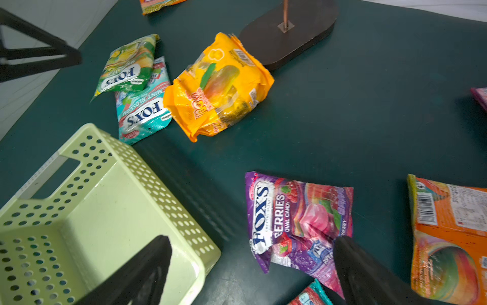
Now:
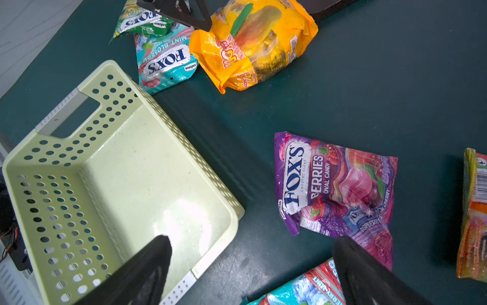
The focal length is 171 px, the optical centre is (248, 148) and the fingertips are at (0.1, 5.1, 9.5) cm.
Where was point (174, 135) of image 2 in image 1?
[146, 187]
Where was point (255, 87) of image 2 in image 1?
[225, 130]
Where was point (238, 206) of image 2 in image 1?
[211, 250]
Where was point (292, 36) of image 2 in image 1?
[250, 89]
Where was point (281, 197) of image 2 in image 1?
[251, 237]
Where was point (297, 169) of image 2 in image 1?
[262, 209]
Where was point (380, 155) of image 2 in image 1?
[337, 187]
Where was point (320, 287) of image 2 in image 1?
out of view
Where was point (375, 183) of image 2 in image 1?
[331, 216]
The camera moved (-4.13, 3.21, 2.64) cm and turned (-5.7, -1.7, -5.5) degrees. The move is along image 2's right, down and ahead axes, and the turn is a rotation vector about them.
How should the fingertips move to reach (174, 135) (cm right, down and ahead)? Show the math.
Match in image 1: (146, 187)
Lens distortion: small, but non-square pixels can throw off triangulation
Depth by eye: about 20.3 cm
Right of the camera = (x - centre x) * depth / focal length = (174 - 248) * 20.3 / 171 = -8.8 cm
Down from the camera = (y - centre y) * depth / focal length = (135 - 148) * 20.3 / 171 = -1.5 cm
From the fingertips = (right, down, depth) - fingertips = (-8.8, -1.5, 20.3) - (0.1, 5.1, 9.5) = (-8.9, -6.6, 10.8) cm
Between the fingers? no
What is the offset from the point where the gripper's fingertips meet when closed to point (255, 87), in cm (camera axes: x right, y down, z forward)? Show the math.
Match in image 1: (225, 130)
Lens distortion: small, but non-square pixels can throw off triangulation
Depth by eye: about 29.9 cm
Right of the camera: about 1.1 cm
Down from the camera: about -10.1 cm
From the fingertips = (right, down, depth) - fingertips = (1.1, -10.1, 29.9) - (0.1, 5.1, 9.5) = (1.0, -15.2, 20.4) cm
Between the fingers? no
